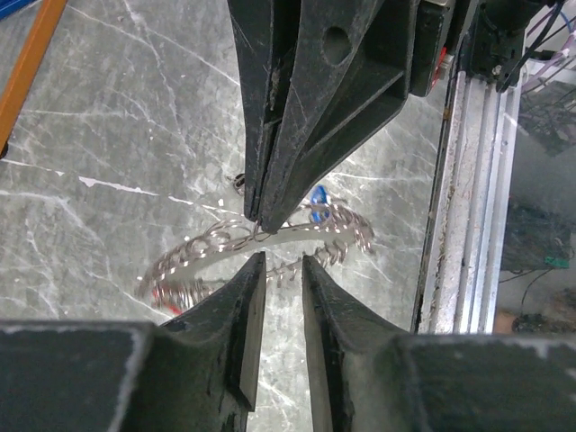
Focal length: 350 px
Q1. Would you say the spot at <514, 224> is behind the spot at <238, 220>, depth-wise, from the camera's view? Answer yes or no.
A1. Yes.

Q2. is the camera less than 0.3 metres away from the spot at <118, 63>
Answer yes or no.
A2. No.

Q3. Does the spot at <285, 378> or the spot at <480, 416> sit farther from the camera?
A3. The spot at <285, 378> lies farther out.

Q4. How far does the spot at <516, 59> lie from the point of view of this shot?
A4. About 0.475 metres.

Q5. Quick one: depth of the spot at <117, 89>?
A5. Close to 0.451 metres.

